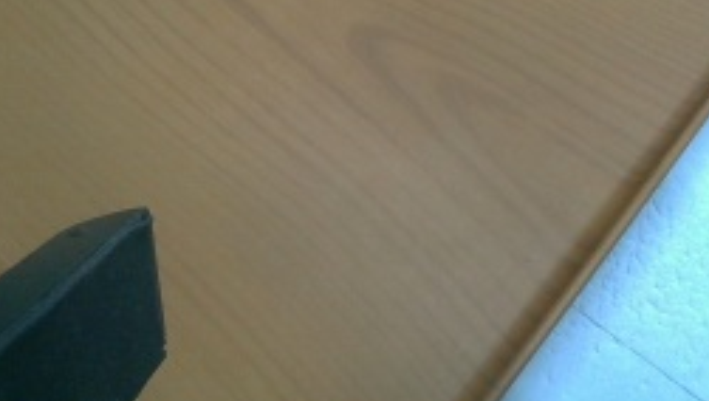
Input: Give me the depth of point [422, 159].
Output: 19.2 centimeters.
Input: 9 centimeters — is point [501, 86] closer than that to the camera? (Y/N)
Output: N
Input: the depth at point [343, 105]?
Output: About 20.4 centimeters.
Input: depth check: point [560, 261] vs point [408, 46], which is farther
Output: It's point [408, 46].
